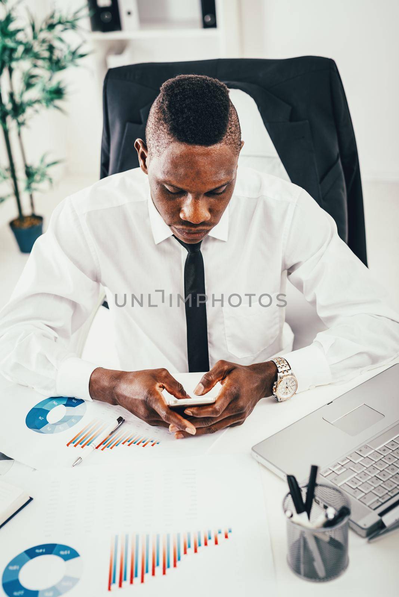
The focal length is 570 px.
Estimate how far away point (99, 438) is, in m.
0.989
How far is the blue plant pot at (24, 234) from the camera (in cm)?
330.7
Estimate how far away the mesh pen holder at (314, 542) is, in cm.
71.1
